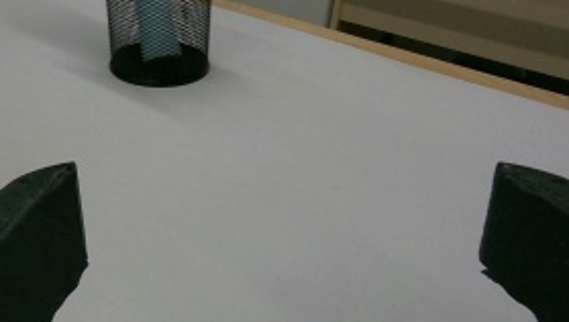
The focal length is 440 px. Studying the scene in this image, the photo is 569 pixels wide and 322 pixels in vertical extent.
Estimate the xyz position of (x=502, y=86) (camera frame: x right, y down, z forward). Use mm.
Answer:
(214, -74, 456)

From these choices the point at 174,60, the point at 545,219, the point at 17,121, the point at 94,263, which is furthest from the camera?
the point at 174,60

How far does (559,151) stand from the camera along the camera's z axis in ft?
1.067

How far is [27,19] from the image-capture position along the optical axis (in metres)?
0.426

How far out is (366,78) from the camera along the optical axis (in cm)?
39.6

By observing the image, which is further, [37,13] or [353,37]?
[353,37]

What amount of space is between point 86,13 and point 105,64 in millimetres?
141

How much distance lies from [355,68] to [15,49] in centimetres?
30.3

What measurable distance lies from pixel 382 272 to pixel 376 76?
0.233 meters

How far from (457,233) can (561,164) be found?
0.124m

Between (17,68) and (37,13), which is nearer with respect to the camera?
(17,68)

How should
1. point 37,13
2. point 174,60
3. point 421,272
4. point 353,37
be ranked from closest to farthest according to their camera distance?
point 421,272, point 174,60, point 37,13, point 353,37

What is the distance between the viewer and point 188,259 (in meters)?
0.198

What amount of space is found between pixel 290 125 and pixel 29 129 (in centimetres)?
17.1

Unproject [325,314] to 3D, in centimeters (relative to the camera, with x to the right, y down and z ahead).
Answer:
(1.6, 6.3, 18.5)

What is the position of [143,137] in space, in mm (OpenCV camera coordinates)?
(-90, -15, 275)

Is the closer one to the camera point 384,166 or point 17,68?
point 384,166

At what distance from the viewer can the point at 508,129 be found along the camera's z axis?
0.344 m

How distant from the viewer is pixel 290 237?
21.9 centimetres

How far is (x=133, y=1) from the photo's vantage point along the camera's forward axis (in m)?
0.297

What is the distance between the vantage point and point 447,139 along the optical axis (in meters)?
0.322

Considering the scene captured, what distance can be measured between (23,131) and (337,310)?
8.50 inches

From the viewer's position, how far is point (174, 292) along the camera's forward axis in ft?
0.600
